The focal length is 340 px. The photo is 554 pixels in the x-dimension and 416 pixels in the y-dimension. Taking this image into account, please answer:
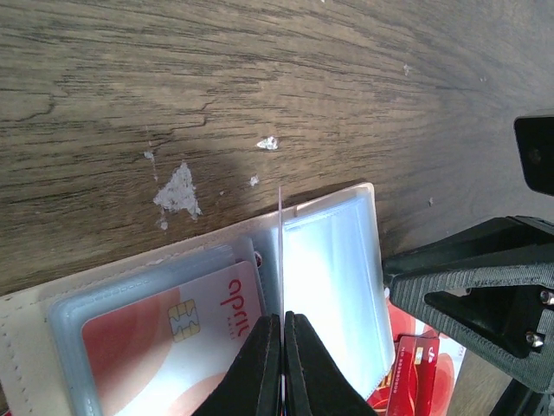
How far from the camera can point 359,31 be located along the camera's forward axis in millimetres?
170

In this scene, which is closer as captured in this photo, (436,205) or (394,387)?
(394,387)

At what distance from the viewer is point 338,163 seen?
0.164 m

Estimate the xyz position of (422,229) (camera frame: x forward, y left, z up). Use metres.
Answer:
(0.220, -0.093, -0.012)

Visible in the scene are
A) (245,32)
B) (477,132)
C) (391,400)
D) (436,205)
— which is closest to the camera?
(245,32)

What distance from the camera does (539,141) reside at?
0.165 m

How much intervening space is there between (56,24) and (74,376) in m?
0.093

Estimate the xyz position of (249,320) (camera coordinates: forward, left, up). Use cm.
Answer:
(11.9, 1.1, -3.8)

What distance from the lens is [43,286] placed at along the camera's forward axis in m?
0.089

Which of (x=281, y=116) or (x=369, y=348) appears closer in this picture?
(x=281, y=116)

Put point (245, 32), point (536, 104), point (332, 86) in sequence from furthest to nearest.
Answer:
point (536, 104)
point (332, 86)
point (245, 32)

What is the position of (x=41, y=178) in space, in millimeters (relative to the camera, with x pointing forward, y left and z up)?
(87, 62, 8)

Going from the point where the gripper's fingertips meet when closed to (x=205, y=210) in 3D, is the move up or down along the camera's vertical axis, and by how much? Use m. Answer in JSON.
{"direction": "up", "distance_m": 0.035}

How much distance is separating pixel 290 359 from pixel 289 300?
0.069 m

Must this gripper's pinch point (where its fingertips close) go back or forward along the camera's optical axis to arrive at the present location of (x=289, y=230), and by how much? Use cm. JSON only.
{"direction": "forward", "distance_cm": 4.4}

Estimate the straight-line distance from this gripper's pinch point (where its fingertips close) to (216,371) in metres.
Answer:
0.032

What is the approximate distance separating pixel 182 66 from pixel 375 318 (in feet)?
0.476

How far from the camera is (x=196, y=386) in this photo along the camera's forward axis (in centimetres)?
10.8

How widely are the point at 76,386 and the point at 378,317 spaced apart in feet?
0.445

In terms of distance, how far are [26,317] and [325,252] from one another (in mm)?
109

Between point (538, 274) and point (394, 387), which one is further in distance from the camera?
point (394, 387)

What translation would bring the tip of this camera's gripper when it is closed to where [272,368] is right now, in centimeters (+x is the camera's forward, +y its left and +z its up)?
(-2.8, 0.2, 0.3)

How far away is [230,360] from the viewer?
114 millimetres

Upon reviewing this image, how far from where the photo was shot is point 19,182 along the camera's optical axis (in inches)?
3.33

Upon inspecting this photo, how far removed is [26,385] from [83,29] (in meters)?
0.095

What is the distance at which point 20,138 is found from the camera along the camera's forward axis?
84 millimetres

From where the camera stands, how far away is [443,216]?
24.0 cm
